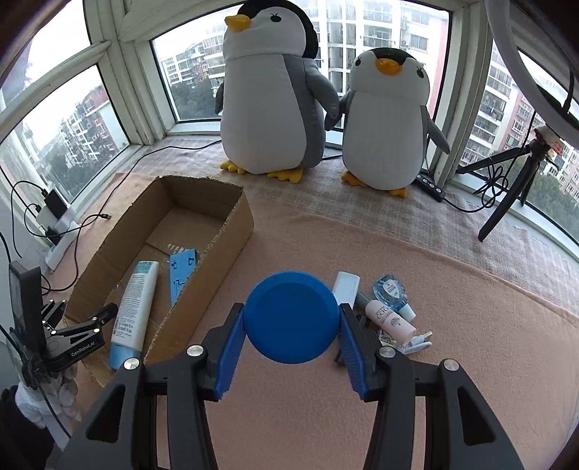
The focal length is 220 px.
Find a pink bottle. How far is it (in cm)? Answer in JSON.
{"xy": [389, 322], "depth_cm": 17.7}
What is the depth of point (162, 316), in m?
0.224
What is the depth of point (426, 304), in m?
0.212
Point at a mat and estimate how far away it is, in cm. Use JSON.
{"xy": [362, 416], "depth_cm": 15.8}
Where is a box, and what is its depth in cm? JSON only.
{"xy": [232, 239], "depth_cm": 23.2}
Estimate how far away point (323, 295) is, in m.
0.107
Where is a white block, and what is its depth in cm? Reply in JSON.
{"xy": [346, 287], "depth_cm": 19.8}
